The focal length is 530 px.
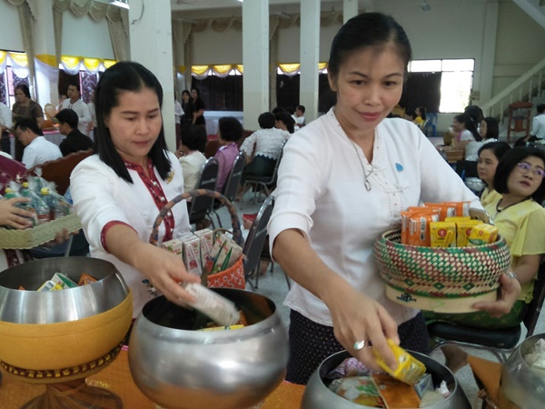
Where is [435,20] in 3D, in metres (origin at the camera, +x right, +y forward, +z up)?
(4.46, 14.75, 5.05)

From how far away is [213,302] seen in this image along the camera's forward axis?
753mm

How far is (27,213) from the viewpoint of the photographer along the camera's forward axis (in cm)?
138

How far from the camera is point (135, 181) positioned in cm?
123

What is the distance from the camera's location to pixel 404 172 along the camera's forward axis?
1.19 m

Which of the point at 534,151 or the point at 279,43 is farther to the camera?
the point at 279,43

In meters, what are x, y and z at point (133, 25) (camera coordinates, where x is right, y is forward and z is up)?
(-1.29, 4.86, 1.67)

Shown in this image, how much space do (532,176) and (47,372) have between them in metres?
2.15

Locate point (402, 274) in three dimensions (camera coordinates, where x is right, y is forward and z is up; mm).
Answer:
(254, 1047, -136)

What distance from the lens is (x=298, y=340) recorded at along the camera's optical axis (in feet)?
4.11

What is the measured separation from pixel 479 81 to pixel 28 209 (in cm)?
1501

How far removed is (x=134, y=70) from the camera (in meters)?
1.18

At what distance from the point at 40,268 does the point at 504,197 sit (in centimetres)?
210

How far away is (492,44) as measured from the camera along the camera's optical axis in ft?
47.0

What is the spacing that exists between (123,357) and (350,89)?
0.72 m

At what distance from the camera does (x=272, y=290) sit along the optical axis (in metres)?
3.55

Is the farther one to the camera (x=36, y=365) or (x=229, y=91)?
(x=229, y=91)

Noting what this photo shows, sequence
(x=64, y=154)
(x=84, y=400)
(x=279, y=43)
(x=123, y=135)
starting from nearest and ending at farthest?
1. (x=84, y=400)
2. (x=123, y=135)
3. (x=64, y=154)
4. (x=279, y=43)

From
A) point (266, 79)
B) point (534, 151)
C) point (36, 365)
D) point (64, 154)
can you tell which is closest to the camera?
point (36, 365)

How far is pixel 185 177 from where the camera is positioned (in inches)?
168

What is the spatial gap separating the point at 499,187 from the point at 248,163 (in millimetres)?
3658

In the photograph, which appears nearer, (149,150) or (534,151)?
(149,150)

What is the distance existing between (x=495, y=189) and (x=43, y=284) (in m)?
2.13
